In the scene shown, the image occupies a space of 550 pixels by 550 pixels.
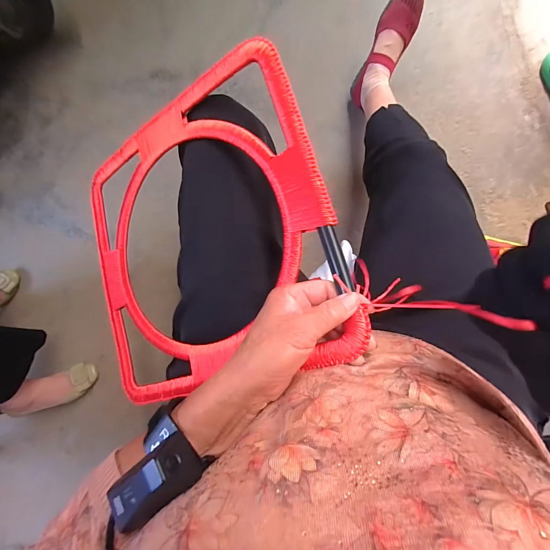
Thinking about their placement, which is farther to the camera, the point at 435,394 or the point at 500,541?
the point at 435,394

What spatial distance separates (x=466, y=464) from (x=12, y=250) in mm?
1367

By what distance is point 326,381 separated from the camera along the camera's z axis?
23.7 cm

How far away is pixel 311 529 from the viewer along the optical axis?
156mm

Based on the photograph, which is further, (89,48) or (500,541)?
(89,48)

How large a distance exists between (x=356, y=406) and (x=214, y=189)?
0.868ft

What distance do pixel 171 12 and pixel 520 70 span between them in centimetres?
102.0

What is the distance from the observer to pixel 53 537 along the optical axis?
223mm

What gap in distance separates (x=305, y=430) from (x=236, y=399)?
2.32 inches

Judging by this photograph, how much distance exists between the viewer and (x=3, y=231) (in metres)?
1.053

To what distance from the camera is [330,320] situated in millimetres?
238

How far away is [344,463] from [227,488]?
0.236 ft

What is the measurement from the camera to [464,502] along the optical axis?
0.494 ft

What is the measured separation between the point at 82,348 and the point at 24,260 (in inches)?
14.20

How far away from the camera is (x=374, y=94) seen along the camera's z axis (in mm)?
699

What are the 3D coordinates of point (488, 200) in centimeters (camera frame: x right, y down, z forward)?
(57.8, -20.2, 80.7)

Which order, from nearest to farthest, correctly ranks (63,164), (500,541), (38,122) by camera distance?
(500,541), (63,164), (38,122)

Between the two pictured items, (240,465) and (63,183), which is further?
(63,183)

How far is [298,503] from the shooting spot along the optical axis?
0.166 metres

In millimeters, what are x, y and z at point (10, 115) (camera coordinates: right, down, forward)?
(-920, -556, 1036)

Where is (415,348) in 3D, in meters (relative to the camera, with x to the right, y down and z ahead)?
(0.130, 0.067, 0.274)

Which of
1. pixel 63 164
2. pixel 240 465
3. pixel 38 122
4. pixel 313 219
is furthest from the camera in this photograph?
pixel 38 122

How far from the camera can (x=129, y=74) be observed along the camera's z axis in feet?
3.167
